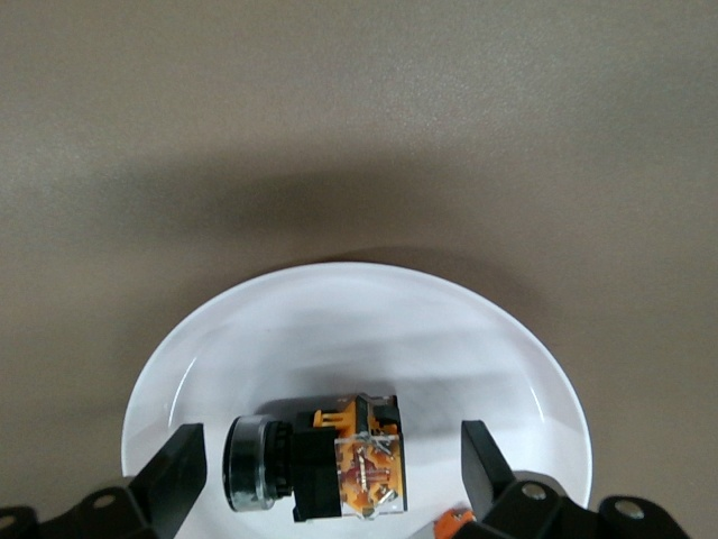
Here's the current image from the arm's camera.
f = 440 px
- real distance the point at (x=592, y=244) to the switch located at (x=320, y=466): 13.2 cm
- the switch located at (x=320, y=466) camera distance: 15.9 cm
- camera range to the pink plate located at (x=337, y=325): 17.3 cm
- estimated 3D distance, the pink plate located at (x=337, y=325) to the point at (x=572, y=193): 10.2 cm
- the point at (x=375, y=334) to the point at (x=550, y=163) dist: 9.2 cm
